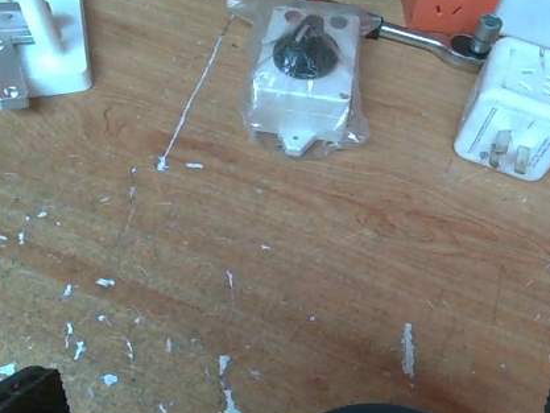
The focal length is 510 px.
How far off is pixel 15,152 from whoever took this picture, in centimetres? 30.5 cm
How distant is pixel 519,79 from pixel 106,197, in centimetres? 24.0 cm
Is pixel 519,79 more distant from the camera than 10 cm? yes
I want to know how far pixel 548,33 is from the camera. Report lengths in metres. 0.368 m
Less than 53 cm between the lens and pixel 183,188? yes
